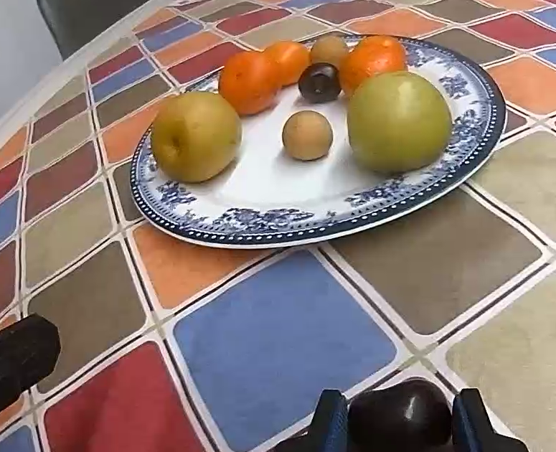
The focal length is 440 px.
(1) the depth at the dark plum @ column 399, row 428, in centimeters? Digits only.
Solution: 10.5
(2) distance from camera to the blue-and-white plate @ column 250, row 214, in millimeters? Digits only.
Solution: 198
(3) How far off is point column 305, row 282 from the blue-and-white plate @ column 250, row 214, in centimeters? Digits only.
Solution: 4.2
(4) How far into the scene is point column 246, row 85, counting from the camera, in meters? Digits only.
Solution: 0.258
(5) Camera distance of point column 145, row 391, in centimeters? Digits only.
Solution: 16.0
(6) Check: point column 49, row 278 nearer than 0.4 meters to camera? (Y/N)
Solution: Y
